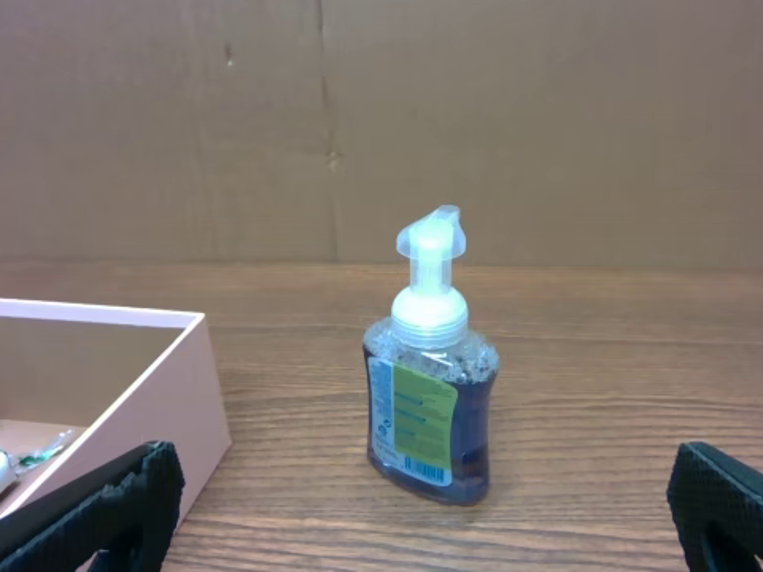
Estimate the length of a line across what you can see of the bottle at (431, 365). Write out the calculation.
True size ≈ 17.0 cm
Opposite edges: (431, 213), (431, 498)
Apparent size = 498 − 213 = 285 px
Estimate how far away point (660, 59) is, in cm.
52.7
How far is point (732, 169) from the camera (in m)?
0.575
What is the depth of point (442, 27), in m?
0.521
